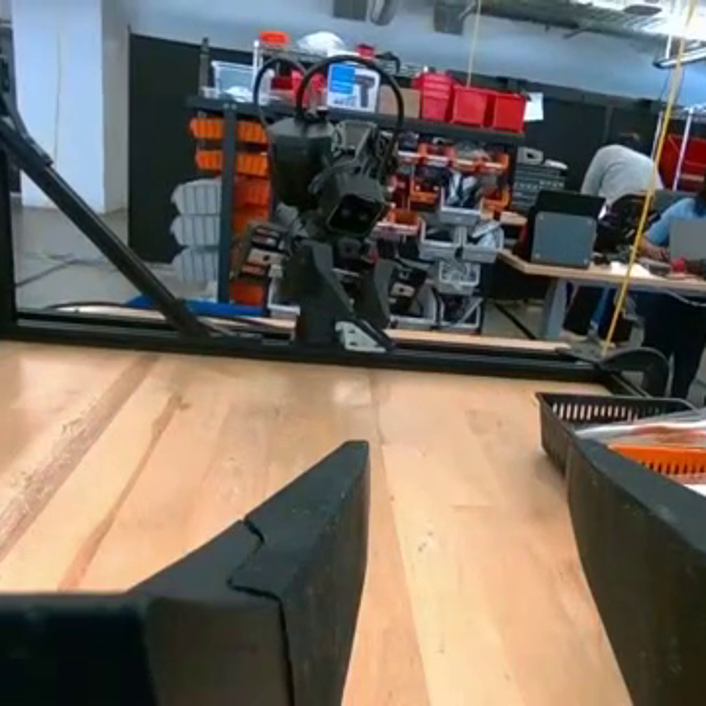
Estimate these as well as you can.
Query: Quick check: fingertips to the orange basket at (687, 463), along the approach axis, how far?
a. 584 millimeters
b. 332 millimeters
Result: b
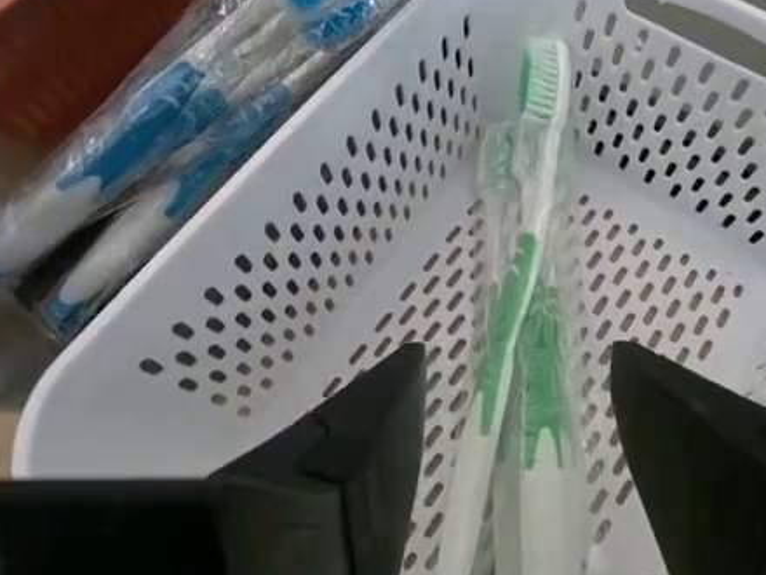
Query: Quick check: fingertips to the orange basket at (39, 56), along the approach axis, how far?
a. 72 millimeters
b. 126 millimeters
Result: b
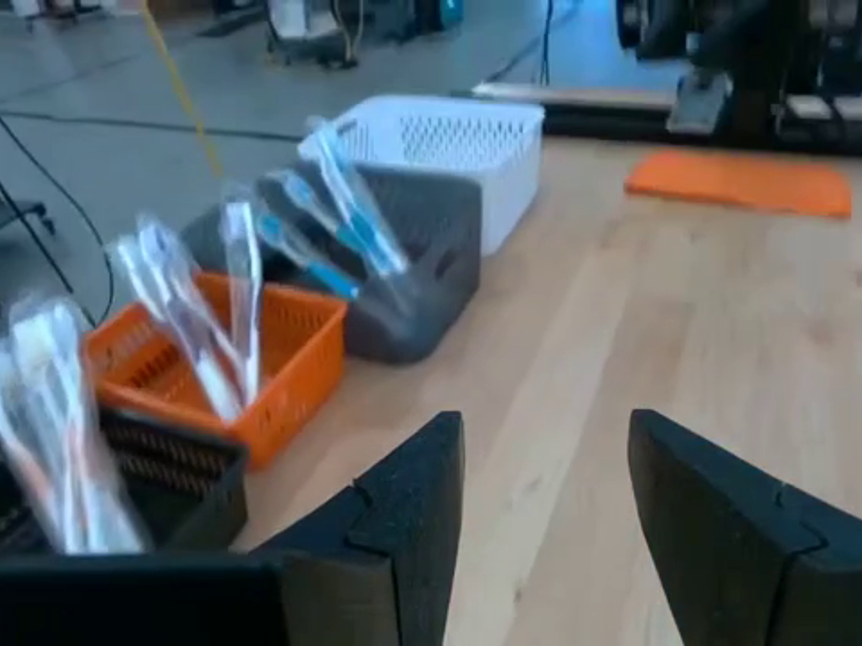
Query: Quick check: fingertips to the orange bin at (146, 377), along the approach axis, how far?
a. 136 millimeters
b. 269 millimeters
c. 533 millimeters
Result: b
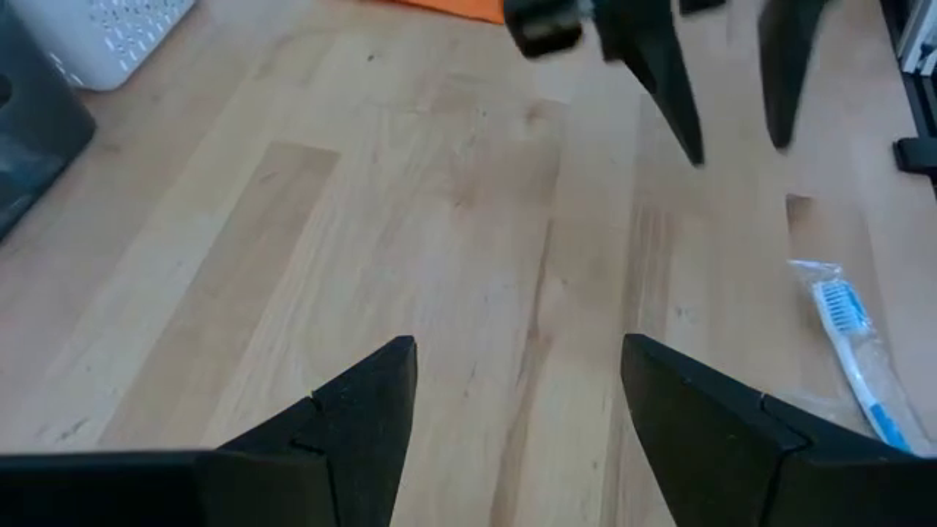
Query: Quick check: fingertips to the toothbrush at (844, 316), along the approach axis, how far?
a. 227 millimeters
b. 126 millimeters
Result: b
